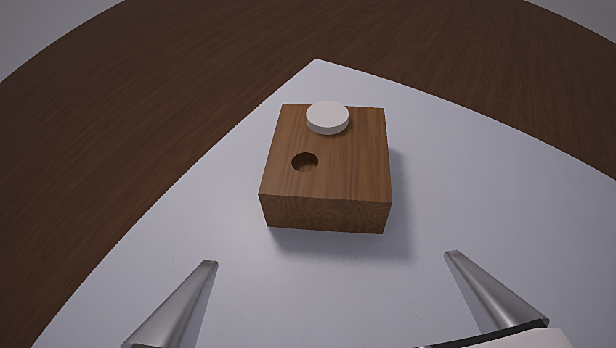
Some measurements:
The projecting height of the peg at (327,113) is 0.011 meters.
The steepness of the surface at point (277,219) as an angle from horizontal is 90°.
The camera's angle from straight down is 40°.
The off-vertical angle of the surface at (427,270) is 90°.
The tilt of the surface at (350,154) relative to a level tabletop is 0°.
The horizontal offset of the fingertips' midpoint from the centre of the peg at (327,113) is 0.214 meters.
